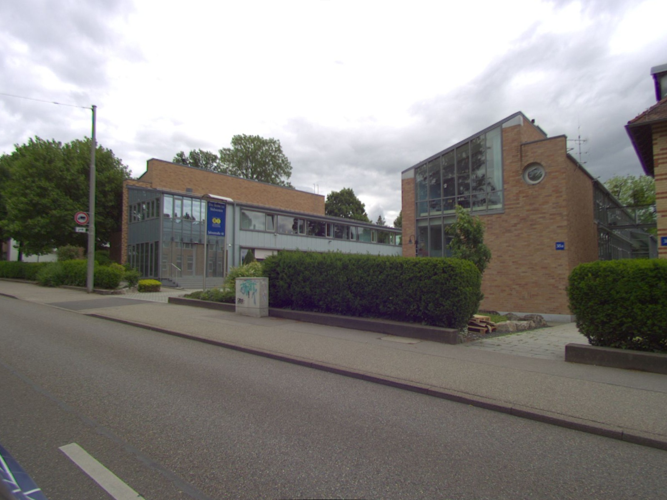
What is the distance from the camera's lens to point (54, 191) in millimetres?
29980

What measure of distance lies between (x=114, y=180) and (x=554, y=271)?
3189 cm

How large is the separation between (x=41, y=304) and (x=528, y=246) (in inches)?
742

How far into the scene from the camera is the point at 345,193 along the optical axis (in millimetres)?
64382

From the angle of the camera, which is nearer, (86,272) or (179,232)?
(86,272)

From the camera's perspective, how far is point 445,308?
877cm

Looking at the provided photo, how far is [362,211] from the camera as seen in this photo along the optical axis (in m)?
65.1

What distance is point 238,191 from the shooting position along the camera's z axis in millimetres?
38701

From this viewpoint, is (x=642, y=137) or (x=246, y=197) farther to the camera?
(x=246, y=197)

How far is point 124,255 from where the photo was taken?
30.7 m

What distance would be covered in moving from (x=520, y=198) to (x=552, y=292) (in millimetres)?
3938

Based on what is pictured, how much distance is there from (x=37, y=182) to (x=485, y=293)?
107 ft

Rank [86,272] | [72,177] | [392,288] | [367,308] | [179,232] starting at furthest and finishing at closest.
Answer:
[72,177] > [179,232] > [86,272] > [367,308] > [392,288]

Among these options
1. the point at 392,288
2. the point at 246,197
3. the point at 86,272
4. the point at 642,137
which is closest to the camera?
the point at 392,288

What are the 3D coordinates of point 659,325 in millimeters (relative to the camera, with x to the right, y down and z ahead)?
(4975, 1115, 6416)

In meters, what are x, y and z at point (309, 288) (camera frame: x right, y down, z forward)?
(-0.63, 0.98, 11.00)

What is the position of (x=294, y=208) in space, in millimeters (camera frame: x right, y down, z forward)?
(-4194, -4294, 44069)

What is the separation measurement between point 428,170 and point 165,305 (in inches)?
533

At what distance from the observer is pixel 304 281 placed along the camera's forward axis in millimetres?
11113

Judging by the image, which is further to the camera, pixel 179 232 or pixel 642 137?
pixel 179 232

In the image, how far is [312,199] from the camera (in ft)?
152

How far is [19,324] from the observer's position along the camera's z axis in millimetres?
9348

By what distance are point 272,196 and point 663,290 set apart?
37705mm
